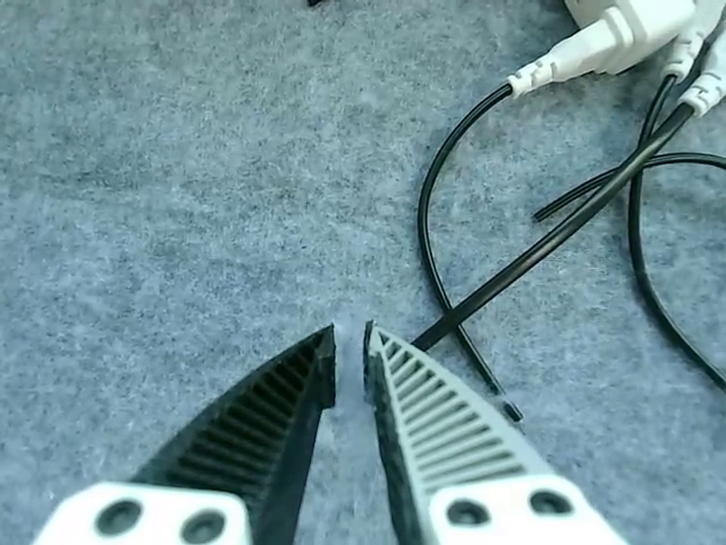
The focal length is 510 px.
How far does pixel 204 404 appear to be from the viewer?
16.6cm

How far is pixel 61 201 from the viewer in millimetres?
179

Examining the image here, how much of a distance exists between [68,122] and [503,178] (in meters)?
0.15

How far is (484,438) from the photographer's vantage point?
0.308ft

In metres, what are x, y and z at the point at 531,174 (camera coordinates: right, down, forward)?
(0.058, -0.033, 0.176)

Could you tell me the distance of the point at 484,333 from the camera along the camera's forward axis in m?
0.17

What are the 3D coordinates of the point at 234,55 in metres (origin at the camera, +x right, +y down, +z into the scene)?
(-0.047, -0.079, 0.187)

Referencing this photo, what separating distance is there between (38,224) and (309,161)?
0.10m

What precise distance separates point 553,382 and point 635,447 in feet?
0.10

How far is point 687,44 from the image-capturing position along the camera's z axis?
0.17 m

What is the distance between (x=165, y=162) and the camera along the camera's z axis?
18.0 centimetres

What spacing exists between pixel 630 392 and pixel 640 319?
24 mm

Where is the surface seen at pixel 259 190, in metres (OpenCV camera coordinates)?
(-0.036, -0.028, 0.178)

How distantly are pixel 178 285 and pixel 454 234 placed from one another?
94 millimetres

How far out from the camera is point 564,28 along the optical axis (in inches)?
7.32

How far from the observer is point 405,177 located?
0.18 meters

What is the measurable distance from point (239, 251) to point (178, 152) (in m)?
0.04

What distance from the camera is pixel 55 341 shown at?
0.558 ft
